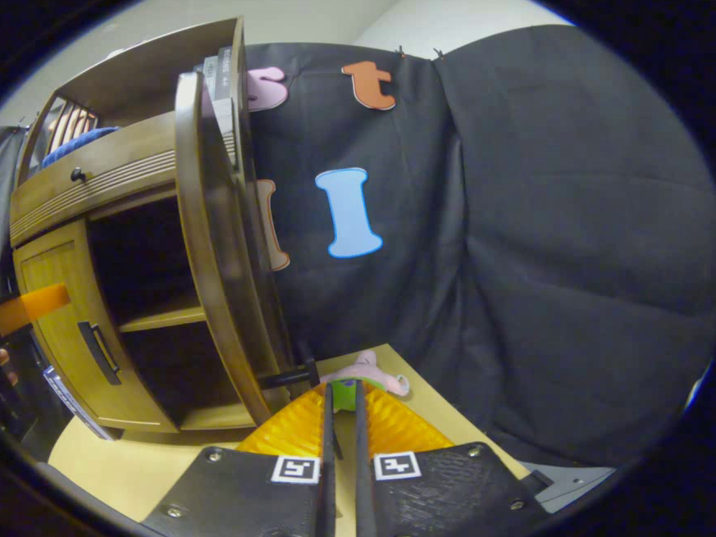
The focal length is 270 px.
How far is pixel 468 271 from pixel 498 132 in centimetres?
59.9

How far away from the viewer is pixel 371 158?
790 millimetres

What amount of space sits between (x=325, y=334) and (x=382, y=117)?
87.8 cm

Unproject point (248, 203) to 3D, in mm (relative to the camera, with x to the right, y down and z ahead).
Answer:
(-158, -109, 347)

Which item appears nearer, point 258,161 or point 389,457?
point 389,457

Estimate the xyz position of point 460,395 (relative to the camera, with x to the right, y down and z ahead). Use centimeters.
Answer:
(50.4, 68.0, 105.0)

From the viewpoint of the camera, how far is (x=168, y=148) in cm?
27.1

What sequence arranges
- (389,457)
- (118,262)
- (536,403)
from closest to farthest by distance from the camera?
(389,457) → (118,262) → (536,403)

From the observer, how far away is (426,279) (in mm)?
926

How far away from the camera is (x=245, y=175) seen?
34.7 cm

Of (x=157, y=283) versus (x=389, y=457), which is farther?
(x=157, y=283)

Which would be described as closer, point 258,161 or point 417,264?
point 258,161

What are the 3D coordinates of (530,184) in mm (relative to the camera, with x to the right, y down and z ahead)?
(511, -280, 615)

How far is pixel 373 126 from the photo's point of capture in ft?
2.57

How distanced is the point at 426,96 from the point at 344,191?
0.60 metres

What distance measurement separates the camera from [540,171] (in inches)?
22.25

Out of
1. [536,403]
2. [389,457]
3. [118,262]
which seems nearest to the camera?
[389,457]

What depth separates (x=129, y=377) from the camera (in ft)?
0.96

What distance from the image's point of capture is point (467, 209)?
90.6 centimetres

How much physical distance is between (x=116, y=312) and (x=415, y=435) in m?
0.55

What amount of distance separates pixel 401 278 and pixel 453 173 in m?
0.49

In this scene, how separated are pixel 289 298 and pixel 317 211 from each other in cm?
31.1

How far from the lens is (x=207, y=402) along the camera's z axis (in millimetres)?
455
